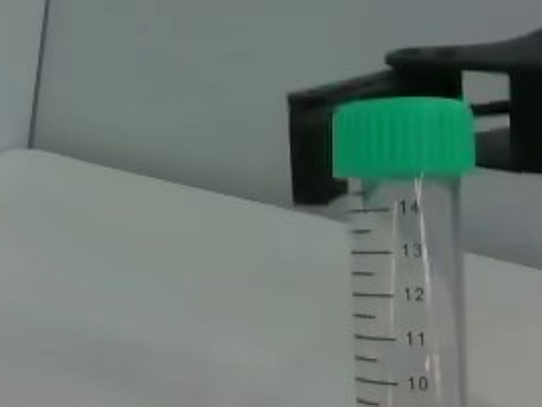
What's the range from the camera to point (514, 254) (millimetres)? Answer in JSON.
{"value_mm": 854}
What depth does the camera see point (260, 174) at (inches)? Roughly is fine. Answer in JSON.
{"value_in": 33}
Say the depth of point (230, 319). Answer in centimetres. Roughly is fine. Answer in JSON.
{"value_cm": 68}
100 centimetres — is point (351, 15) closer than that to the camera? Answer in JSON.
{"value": true}
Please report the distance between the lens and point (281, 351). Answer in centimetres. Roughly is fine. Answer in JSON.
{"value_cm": 65}
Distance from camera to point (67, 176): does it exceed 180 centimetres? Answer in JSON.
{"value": false}
